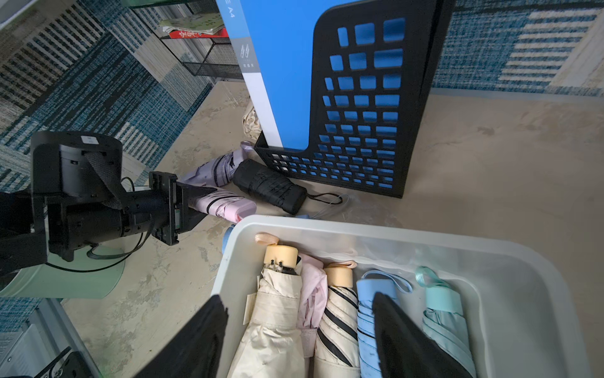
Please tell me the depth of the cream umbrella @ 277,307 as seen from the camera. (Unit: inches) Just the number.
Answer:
9.4
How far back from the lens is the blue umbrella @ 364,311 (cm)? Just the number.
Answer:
26.3
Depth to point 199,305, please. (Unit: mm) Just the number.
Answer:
393
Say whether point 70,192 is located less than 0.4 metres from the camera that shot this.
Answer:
Yes.
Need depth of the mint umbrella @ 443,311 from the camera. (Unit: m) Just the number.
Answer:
0.233
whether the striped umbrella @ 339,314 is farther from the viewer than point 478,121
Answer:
No.
